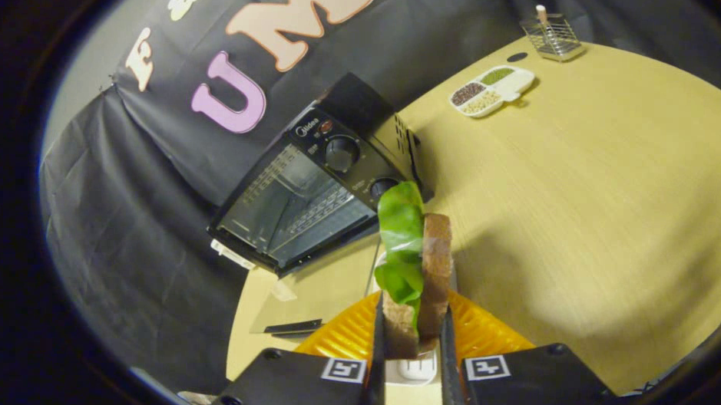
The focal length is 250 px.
Input: Is the point at column 353, row 103 at less than 60 centimetres from the camera? Write 1 for yes and 0 for no.
Output: 1
Input: Find the distance between the point at column 316, row 222 and the point at column 394, row 302.
Output: 27.2 centimetres.
Input: I'd like the distance from the camera to the point at column 407, row 11.
Output: 45.6 centimetres.
